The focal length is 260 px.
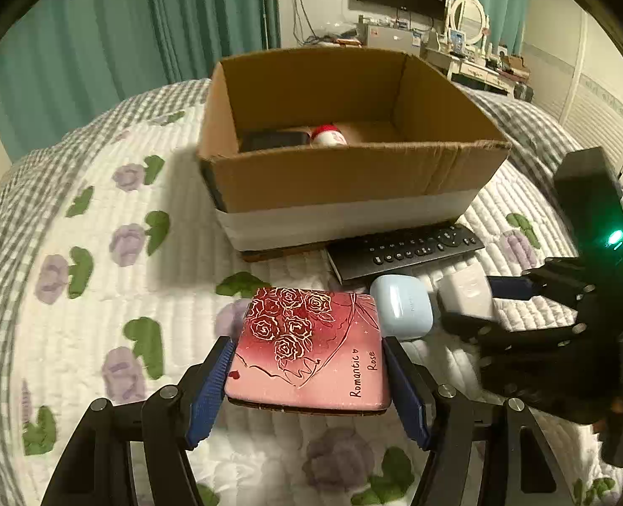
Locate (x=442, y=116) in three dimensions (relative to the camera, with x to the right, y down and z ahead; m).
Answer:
(0.130, -0.138, 0.208)

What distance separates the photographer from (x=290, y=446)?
0.114m

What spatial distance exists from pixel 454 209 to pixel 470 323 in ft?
0.322

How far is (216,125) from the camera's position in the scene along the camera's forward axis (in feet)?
0.507

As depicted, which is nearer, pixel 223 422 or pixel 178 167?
pixel 223 422

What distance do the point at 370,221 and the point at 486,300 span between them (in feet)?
0.340

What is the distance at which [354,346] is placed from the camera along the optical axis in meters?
0.104

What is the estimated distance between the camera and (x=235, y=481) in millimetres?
97

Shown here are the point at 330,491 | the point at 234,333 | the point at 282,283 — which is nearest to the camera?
the point at 330,491

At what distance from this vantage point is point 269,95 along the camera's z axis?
9.60 inches

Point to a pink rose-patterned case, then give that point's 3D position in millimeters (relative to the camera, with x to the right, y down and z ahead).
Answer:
[313,344], at (1, 38, 104)

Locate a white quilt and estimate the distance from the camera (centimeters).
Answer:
(107,281), 15.9 centimeters

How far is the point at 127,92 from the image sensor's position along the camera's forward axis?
952 millimetres

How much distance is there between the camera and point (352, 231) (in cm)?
18.5

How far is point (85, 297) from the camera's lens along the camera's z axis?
0.461 feet

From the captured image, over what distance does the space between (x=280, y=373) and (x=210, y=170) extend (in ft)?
0.321

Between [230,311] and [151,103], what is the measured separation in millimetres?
421

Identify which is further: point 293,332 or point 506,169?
point 506,169

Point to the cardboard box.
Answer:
(350, 185)

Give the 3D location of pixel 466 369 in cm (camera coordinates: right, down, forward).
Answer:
(11.1, 8.0, 14.6)
